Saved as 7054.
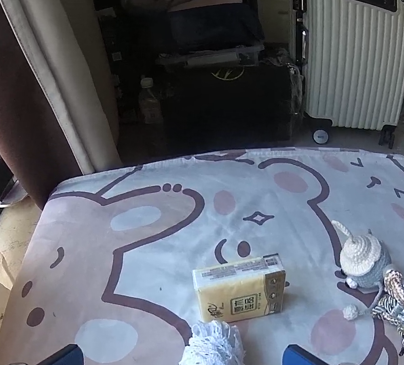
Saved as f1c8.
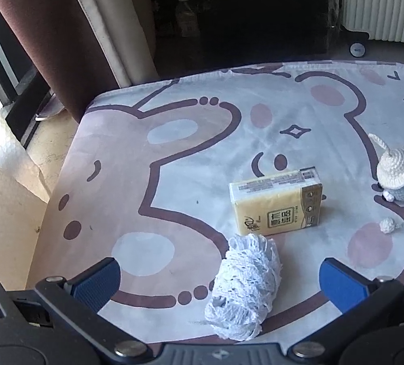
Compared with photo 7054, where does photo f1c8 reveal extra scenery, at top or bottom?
bottom

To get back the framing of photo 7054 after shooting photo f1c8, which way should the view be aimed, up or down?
up

